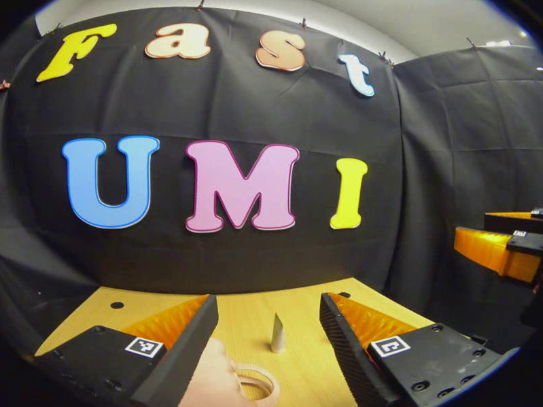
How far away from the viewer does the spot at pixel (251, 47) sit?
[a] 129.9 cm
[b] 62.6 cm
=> b
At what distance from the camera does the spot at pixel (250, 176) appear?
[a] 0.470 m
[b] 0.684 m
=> b
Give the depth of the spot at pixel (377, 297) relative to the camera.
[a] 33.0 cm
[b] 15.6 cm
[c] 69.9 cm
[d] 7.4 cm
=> c
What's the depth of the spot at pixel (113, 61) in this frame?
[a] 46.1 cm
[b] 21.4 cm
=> a
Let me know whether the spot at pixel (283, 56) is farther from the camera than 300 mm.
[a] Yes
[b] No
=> a
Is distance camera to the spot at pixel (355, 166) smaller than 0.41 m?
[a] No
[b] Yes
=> a
